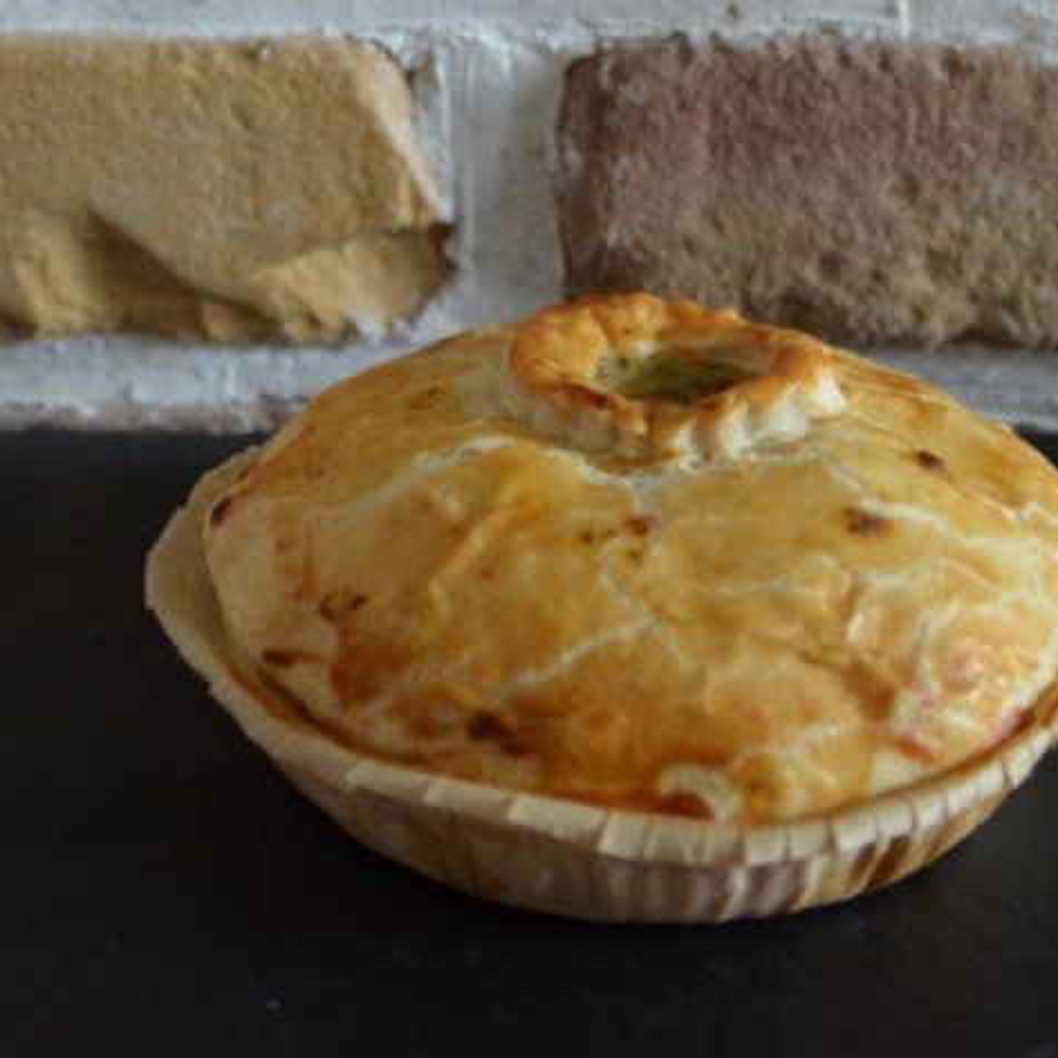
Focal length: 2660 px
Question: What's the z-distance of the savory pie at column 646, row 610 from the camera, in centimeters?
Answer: 43.7 centimeters

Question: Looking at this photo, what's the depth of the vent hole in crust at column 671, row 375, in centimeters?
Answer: 48.7 centimeters

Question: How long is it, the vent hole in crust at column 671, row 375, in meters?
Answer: 0.029 meters

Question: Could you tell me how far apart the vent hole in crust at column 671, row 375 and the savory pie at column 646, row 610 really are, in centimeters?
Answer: 6.6 centimeters

